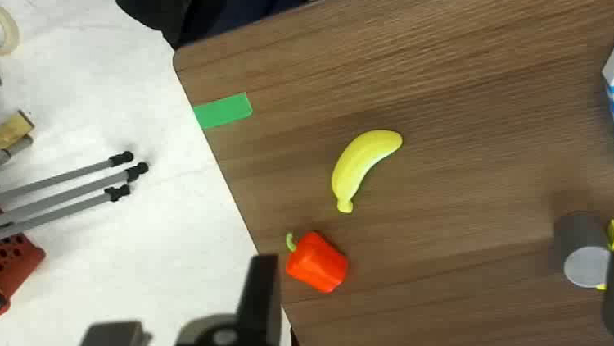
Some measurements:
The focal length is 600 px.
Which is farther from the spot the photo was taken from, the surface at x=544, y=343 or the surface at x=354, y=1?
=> surface at x=544, y=343
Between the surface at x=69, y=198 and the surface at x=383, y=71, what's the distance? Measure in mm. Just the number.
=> 1150
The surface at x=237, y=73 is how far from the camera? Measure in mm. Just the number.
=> 583
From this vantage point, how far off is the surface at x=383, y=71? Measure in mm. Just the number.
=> 548
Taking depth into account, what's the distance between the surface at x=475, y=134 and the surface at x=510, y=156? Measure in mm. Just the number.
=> 39
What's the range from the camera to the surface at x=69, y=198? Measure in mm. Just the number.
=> 1489
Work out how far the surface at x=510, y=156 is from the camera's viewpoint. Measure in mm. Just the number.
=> 552
